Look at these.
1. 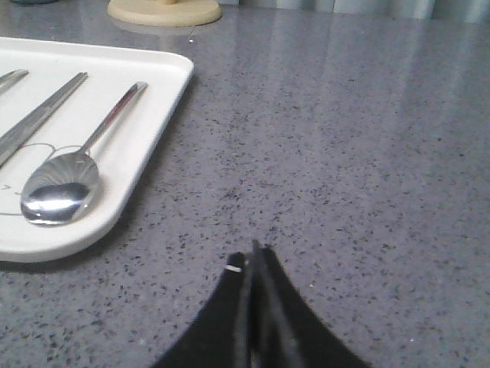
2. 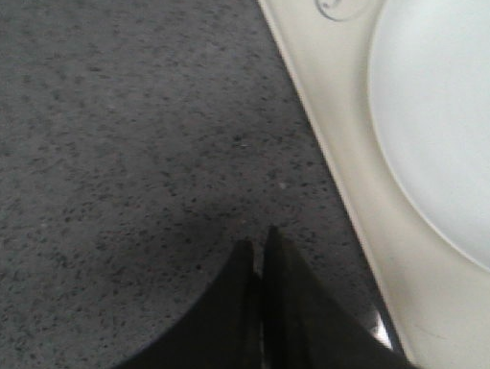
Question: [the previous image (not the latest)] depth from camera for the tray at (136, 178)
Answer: 23.5 centimeters

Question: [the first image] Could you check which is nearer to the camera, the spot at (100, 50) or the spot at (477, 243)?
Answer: the spot at (477, 243)

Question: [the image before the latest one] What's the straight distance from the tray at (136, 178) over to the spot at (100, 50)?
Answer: 21.6 centimeters

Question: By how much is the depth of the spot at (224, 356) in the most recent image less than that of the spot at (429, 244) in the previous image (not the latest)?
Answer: 15.0 centimeters

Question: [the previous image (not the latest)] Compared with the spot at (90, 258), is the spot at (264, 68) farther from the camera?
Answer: yes

